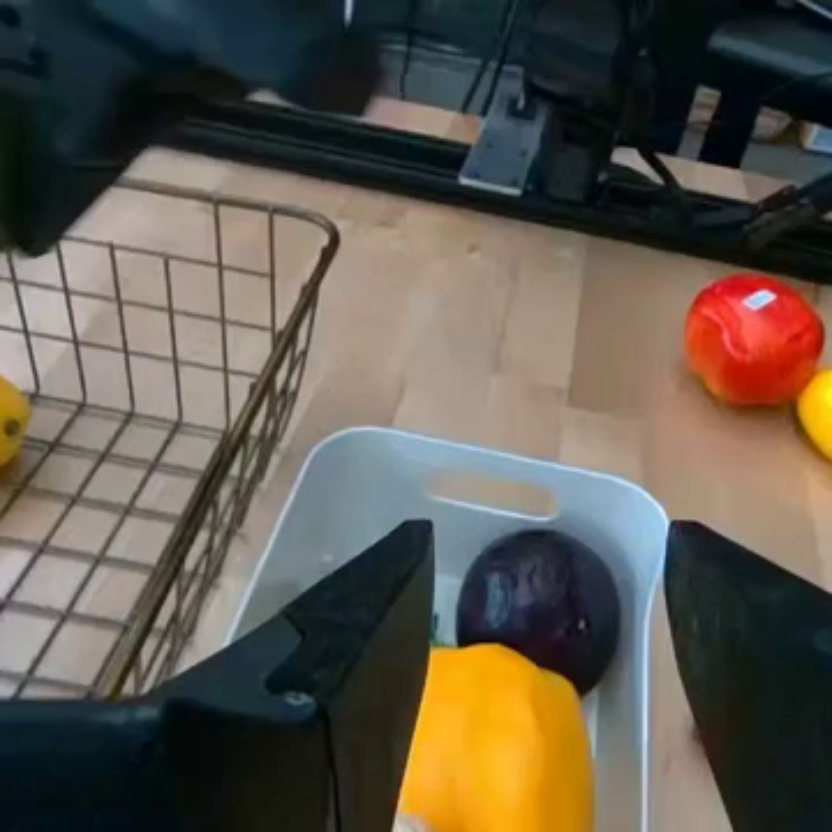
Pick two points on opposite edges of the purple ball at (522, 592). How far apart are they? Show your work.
Actual span ≈ 6.2 cm
Opposite edges: (467, 570), (619, 632)
Span in the image = √((619 - 467)² + (632 - 570)²) = 164 px
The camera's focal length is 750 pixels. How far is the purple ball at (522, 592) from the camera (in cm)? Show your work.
Distance = focal length × actual span / span in the image = 750 × 6.2 / 164 = 28.4 cm
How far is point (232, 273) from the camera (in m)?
0.484
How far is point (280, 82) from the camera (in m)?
0.163
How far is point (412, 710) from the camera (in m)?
0.092
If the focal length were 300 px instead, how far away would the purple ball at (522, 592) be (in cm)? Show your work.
Distance = focal length × actual span / span in the image = 300 × 6.2 / 164 = 11.3 cm
